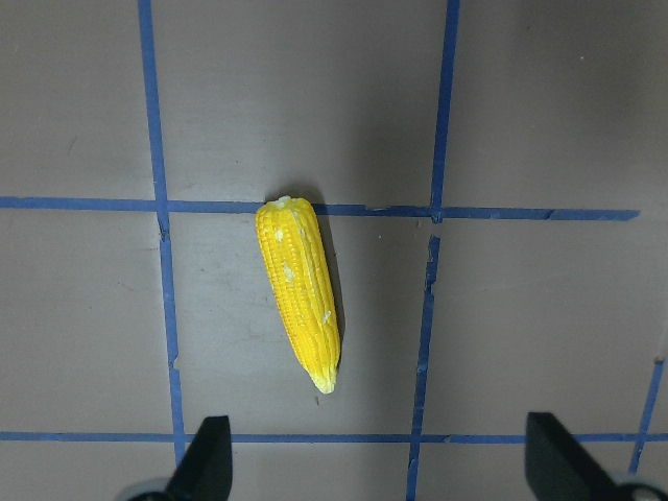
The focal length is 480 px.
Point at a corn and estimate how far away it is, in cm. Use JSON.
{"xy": [286, 223], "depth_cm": 37.3}
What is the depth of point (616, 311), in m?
0.456
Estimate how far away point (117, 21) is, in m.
0.367
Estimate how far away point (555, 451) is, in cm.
12.4
